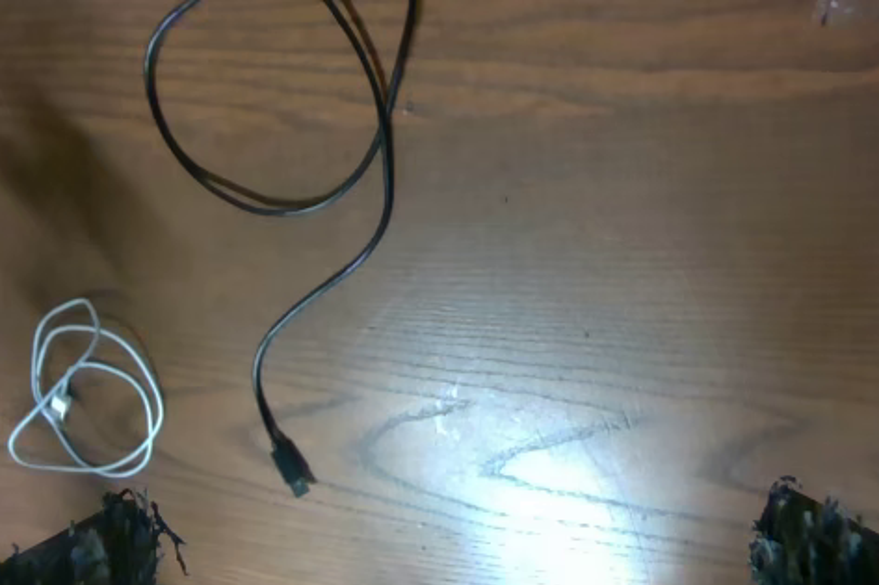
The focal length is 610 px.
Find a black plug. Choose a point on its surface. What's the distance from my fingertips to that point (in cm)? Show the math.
Where the fingertips would meet: at (439, 553), depth ≈ 9.5 cm
Black plug: at (287, 455), depth ≈ 44.3 cm
Forward = object depth - fingertip depth = 44.3 - 9.5 = 34.8 cm
Right of the fingertips ≈ -11.3 cm
Down from the fingertips ≈ 5.6 cm
Distance = sqrt(forward^2 + right^2 + down^2) = sqrt(34.8^2 + (-11.3)^2 + 5.6^2) = 37.0 cm
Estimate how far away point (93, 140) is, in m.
0.430
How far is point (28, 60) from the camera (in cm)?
42.8
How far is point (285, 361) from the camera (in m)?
0.429
